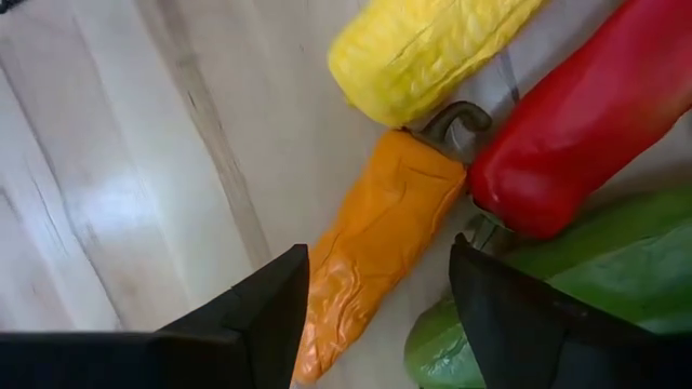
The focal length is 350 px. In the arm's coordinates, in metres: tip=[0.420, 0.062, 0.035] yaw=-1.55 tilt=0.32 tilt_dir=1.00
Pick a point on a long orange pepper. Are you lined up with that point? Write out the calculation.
Long orange pepper: at (377, 233)
Going straight down, the gripper lands at: (387, 248)
Error right in the picture ~ -0.004 m
Error up in the picture ~ 0.005 m
Picture right, in the arm's axes = (cos(yaw), sin(yaw)) = (cos(-1.55), sin(-1.55)) = (0.021, -1.000)
Picture up, in the arm's axes = (-sin(yaw), cos(yaw)) = (1.000, 0.021)
Move = error right * picture right + error up * picture up = -0.004 * (0.021, -1.000) + 0.005 * (1.000, 0.021) = (0.005, 0.004) m
New position = tip + move = (0.420, 0.062) + (0.005, 0.004) = (0.425, 0.066) m
Distance to move = sqrt(0.005**2 + 0.004**2) = 0.006 m
Lined up (within 0.02 m)? 0.006 < 0.02, so yes
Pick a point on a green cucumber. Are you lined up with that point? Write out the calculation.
Green cucumber: at (627, 276)
Going straight down, the gripper lands at: (387, 248)
Error right in the picture ~ 0.070 m
Error up in the picture ~ -0.002 m
Picture right, in the arm's axes = (cos(yaw), sin(yaw)) = (cos(-1.55), sin(-1.55)) = (0.021, -1.000)
Picture up, in the arm's axes = (-sin(yaw), cos(yaw)) = (1.000, 0.021)
Move = error right * picture right + error up * picture up = 0.070 * (0.021, -1.000) + (-0.002) * (1.000, 0.021) = (-0.001, -0.070) m
New position = tip + move = (0.420, 0.062) + (-0.001, -0.070) = (0.419, -0.008) m
Distance to move = sqrt((-0.001)**2 + (-0.070)**2) = 0.070 m
Lined up (within 0.02 m)? 0.070 >= 0.02, so no
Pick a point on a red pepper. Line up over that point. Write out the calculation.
Red pepper: at (585, 119)
Going straight down, the gripper lands at: (387, 248)
Error right in the picture ~ 0.055 m
Error up in the picture ~ 0.042 m
Picture right, in the arm's axes = (cos(yaw), sin(yaw)) = (cos(-1.55), sin(-1.55)) = (0.021, -1.000)
Picture up, in the arm's axes = (-sin(yaw), cos(yaw)) = (1.000, 0.021)
Move = error right * picture right + error up * picture up = 0.055 * (0.021, -1.000) + 0.042 * (1.000, 0.021) = (0.043, -0.054) m
New position = tip + move = (0.420, 0.062) + (0.043, -0.054) = (0.463, 0.008) m
Distance to move = sqrt(0.043**2 + (-0.054)**2) = 0.069 m
Lined up already (within 0.02 m)? 0.069 >= 0.02, so no
